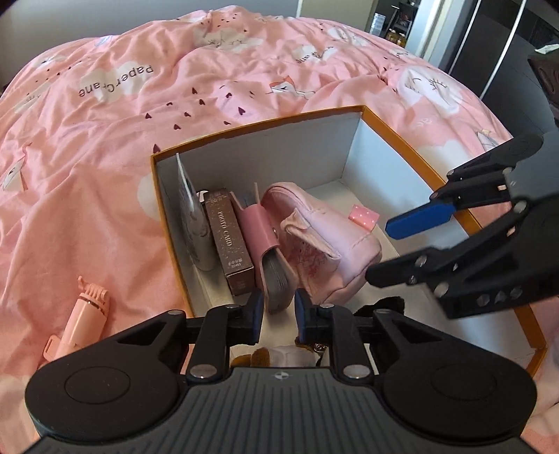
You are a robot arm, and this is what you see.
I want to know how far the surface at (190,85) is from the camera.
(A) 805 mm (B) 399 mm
(B) 399 mm
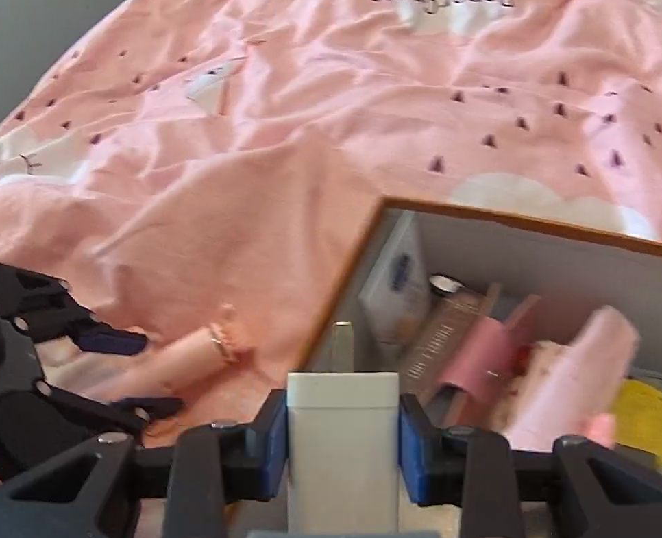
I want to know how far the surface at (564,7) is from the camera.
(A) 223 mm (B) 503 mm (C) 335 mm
(B) 503 mm
